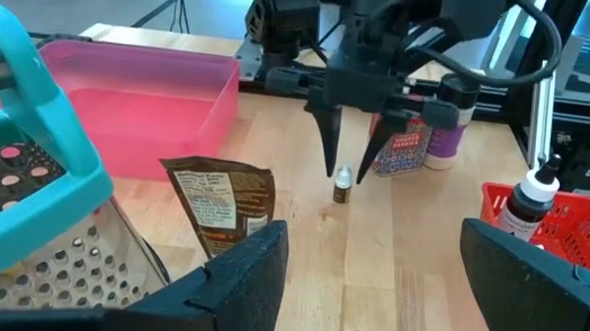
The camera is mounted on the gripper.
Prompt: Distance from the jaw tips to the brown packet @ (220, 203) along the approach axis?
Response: Around 16.9 centimetres to go.

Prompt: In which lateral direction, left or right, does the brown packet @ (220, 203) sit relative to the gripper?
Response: Left!

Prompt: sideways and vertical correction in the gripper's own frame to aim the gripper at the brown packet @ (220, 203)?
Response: It's 10.6 centimetres left and 7.1 centimetres down in the gripper's frame.

